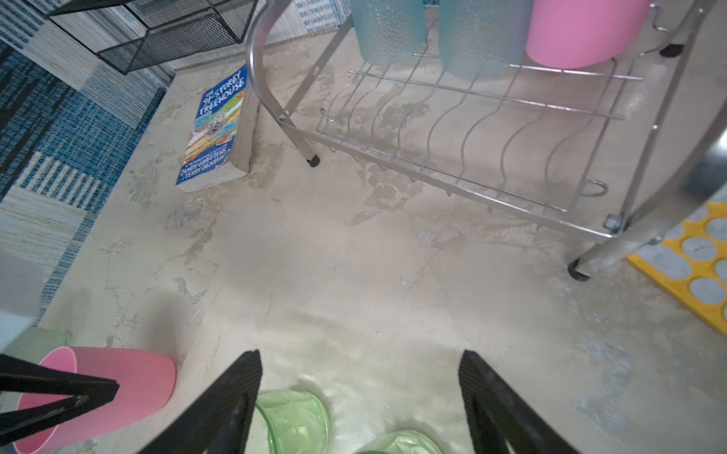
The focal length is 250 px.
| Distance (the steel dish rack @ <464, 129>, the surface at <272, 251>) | 27.2 centimetres |
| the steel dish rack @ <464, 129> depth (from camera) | 29.4 centimetres |
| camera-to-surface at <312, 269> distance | 29.9 centimetres |
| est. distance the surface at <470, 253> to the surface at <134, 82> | 83.8 centimetres |
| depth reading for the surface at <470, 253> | 24.5 centimetres |
